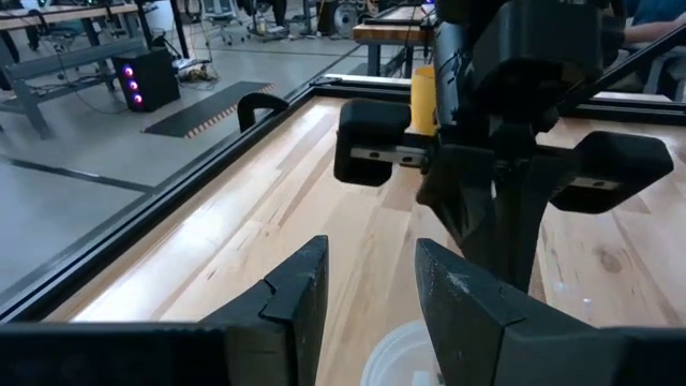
What's the depth to the spot at [394, 283] (cm)? Use a full sentence.

In camera coordinates, the spot at [394, 283] has a depth of 33.5 centimetres.

The spot at [531, 146] and the spot at [235, 58]: which one is nearer to the camera? Use a full sentence.

When the spot at [531, 146] and the spot at [235, 58] are compared by distance to the camera, the closer is the spot at [531, 146].

Is the distance from the camera to the spot at [515, 249] smaller than the distance from the camera to the spot at [139, 224]?

Yes.

Give the depth of the spot at [101, 62] relative to the camera. (Unit: cm) Use a full sentence.

The distance between the lens and the spot at [101, 62] is 371.5 centimetres.

How far off is the spot at [640, 166] from whoever took this picture (cm)? Use a full sentence.

Measured from the camera, the spot at [640, 166] is 20.3 centimetres away.

Tell me how far it is between the spot at [531, 146] and the spot at [101, 62]. (Unit: cm) Use a full sentence.

distance from the spot at [531, 146] to the spot at [101, 62] is roughly 468.2 centimetres

